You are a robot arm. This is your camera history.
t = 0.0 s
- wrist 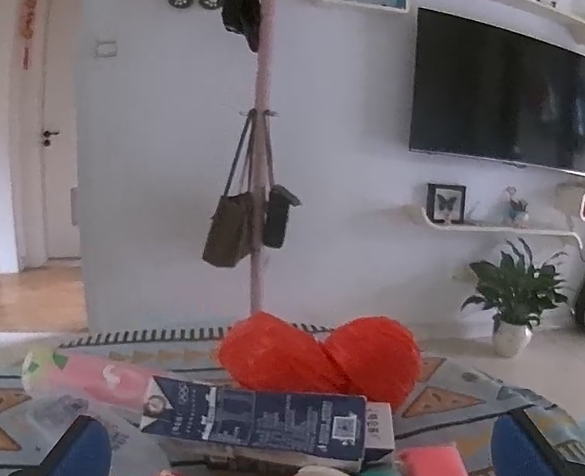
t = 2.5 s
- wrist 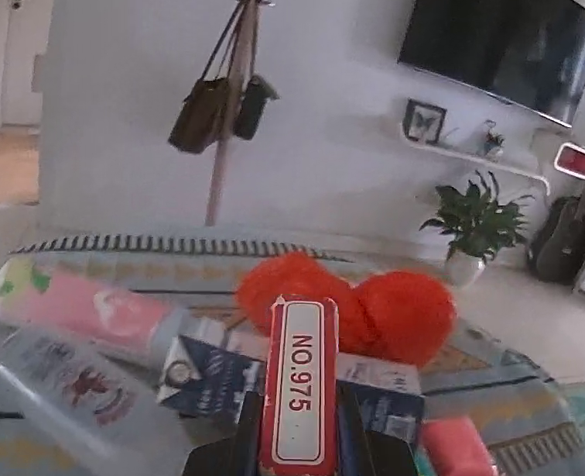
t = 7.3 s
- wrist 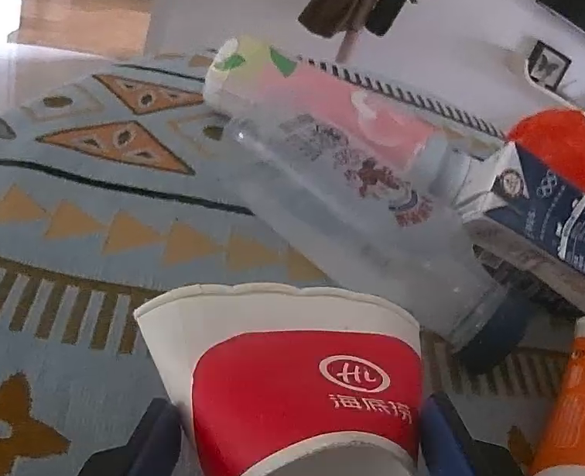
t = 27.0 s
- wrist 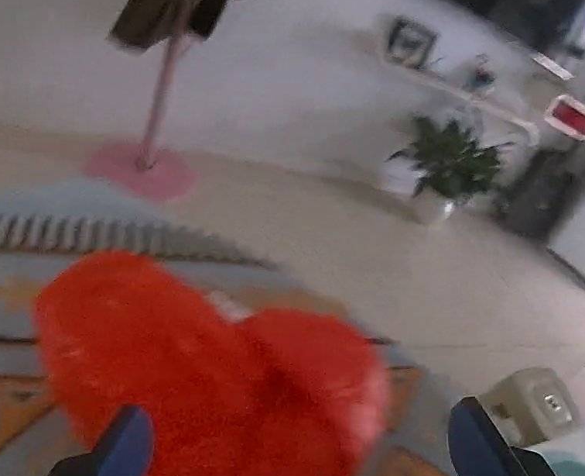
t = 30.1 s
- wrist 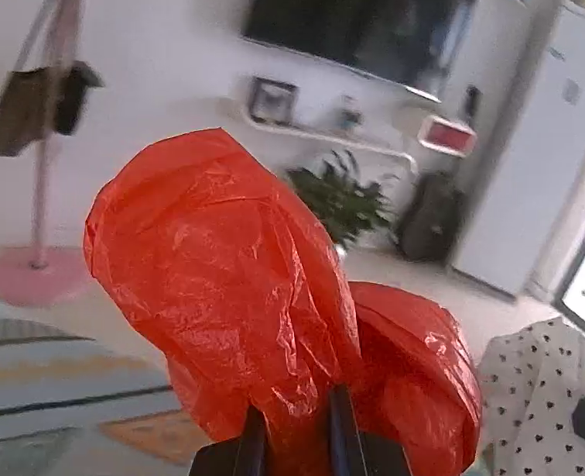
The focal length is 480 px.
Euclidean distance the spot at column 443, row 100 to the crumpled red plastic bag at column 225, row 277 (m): 2.39
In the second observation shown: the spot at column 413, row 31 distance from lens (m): 1.71
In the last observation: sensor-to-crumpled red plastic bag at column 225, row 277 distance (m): 0.10
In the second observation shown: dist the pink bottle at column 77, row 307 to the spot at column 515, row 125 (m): 2.24
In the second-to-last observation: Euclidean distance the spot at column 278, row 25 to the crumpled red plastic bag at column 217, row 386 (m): 1.58
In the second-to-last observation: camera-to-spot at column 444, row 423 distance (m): 0.26
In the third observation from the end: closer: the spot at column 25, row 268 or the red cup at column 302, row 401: red cup at column 302, row 401
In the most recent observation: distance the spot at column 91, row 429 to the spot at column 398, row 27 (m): 1.99
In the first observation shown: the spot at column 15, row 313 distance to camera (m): 2.29
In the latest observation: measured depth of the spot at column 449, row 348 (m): 0.13
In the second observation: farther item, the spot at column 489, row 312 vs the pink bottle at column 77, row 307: spot at column 489, row 312
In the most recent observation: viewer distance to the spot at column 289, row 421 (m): 0.10
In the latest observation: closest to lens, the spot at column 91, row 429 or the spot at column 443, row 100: spot at column 91, row 429
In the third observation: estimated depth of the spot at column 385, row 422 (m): 0.10
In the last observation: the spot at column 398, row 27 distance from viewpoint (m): 1.87
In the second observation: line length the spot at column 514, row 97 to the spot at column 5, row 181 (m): 2.52
